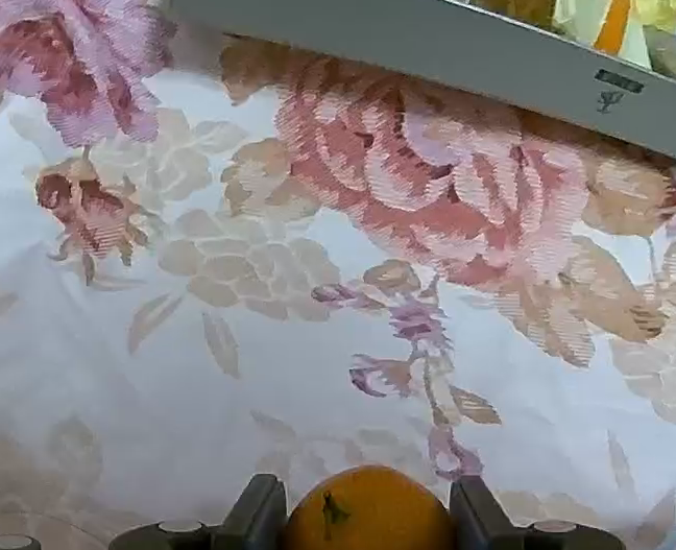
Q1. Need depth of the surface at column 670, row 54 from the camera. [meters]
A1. Approximately 0.353 meters.

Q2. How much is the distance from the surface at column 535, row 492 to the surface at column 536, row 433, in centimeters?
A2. Approximately 2.7 centimeters.

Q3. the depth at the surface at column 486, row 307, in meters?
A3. The surface at column 486, row 307 sits about 0.318 meters away.

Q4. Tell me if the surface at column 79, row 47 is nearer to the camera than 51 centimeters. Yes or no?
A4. yes

